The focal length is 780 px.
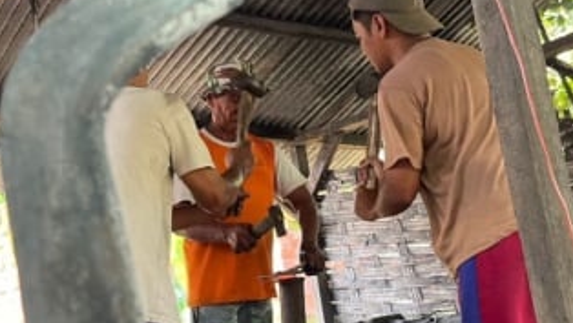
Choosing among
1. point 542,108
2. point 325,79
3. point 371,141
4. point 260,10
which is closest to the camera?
point 542,108

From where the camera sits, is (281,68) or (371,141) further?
(281,68)

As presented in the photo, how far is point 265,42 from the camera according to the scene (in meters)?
5.88

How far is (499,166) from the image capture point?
8.22ft

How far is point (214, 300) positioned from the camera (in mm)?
3540

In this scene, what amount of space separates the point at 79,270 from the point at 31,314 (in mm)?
61

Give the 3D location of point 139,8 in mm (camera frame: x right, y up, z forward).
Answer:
(-125, 129, 667)

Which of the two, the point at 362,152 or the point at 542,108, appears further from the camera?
the point at 362,152

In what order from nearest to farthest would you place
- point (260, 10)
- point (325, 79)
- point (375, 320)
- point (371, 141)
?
point (371, 141) → point (375, 320) → point (260, 10) → point (325, 79)

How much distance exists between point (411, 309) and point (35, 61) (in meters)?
6.96

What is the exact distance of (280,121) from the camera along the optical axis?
22.7 feet

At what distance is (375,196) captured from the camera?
2.70 metres

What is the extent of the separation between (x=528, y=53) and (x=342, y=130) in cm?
503

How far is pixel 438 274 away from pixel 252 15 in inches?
121

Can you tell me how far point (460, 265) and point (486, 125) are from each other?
0.45 metres

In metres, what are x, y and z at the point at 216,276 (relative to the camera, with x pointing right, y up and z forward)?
(-0.32, -0.53, 3.54)

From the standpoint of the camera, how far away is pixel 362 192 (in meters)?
2.73

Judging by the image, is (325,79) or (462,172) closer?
(462,172)

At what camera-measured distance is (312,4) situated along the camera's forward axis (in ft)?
18.7

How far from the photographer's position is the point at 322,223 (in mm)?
7879

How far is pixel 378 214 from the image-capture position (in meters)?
2.67

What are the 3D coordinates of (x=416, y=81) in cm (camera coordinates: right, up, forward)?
(40, 25, 254)

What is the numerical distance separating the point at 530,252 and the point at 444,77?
781 mm
